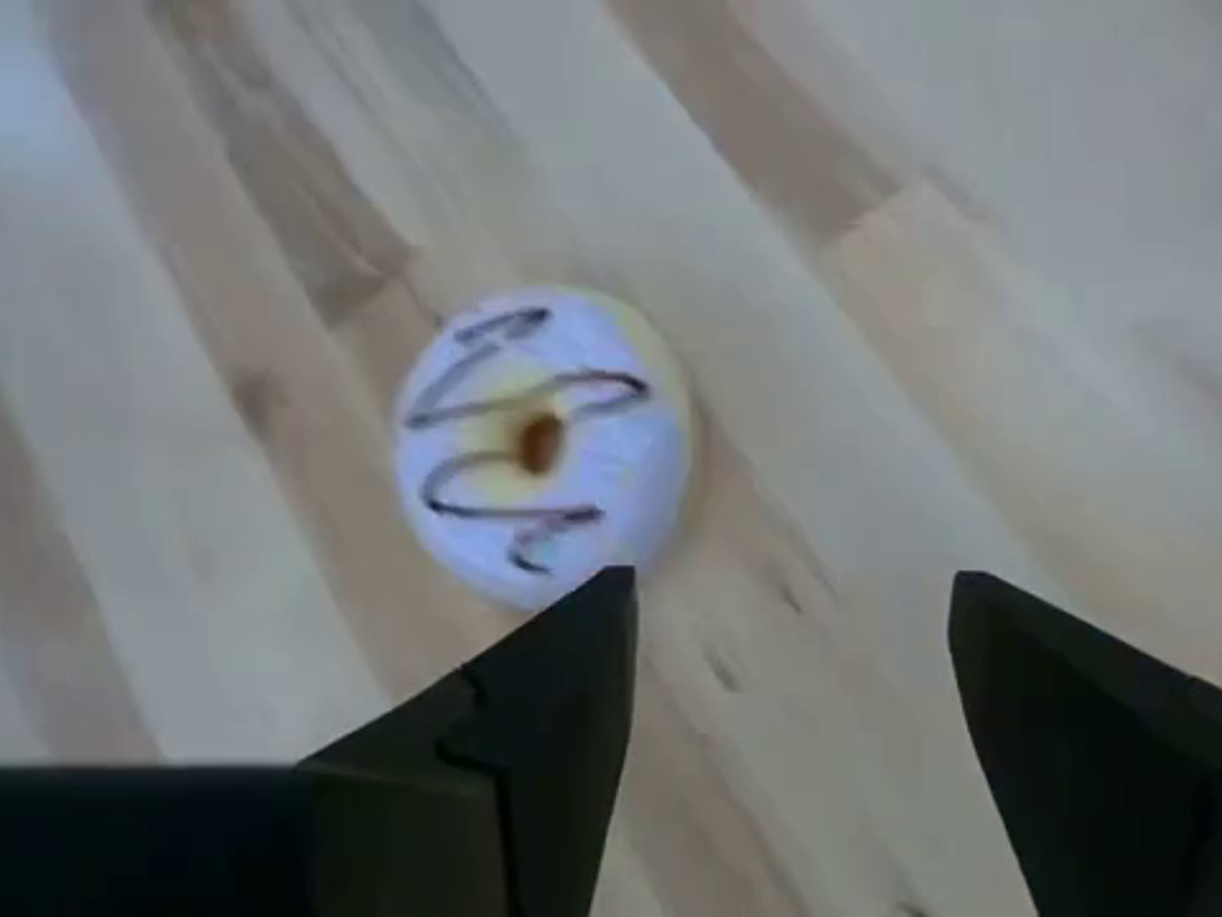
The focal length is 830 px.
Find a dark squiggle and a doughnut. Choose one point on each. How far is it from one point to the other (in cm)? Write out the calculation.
Dark squiggle: at (556, 520), depth: about 20.2 cm
Doughnut: at (546, 411), depth: about 20.8 cm
Gap across the image: about 2.7 cm
Depth gap = 20.8 - 20.2 = 0.6 cm
Total distance = sqrt(gap across the image^2 + depth gap^2) = sqrt(2.7^2 + 0.6^2) = 2.8 cm
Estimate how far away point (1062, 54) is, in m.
0.20
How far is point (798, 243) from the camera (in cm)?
22.0
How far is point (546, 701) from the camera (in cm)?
6.8
